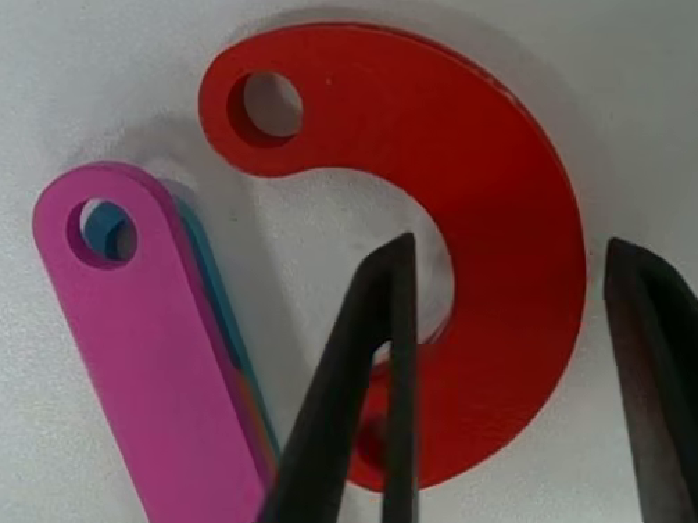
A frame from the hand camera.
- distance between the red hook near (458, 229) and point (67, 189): 5.2 cm
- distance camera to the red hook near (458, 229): 12.1 cm
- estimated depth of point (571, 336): 12.2 cm
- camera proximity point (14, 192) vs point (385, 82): Point (385, 82)
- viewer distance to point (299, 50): 11.7 cm
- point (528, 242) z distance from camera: 11.9 cm
